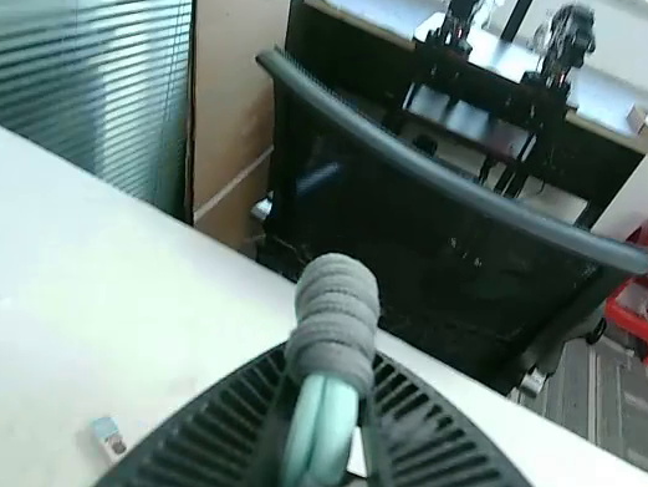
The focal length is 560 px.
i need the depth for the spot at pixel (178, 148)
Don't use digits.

one hundred thirty-eight centimetres

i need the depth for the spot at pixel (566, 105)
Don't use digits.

one hundred sixteen centimetres

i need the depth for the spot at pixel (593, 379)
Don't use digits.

one hundred seventy-five centimetres

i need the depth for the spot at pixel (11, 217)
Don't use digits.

fifty-nine centimetres

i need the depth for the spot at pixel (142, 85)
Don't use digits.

one hundred nineteen centimetres

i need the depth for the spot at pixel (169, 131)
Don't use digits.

one hundred thirty-two centimetres

